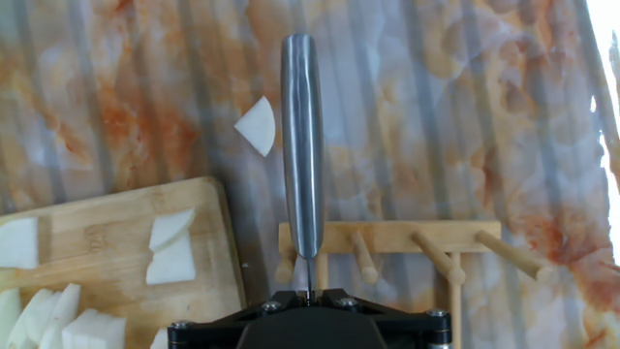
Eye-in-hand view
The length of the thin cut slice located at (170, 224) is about 34 mm.
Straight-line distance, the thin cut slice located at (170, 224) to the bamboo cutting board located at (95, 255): 62 mm.
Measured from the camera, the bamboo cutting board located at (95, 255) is 314 mm away.
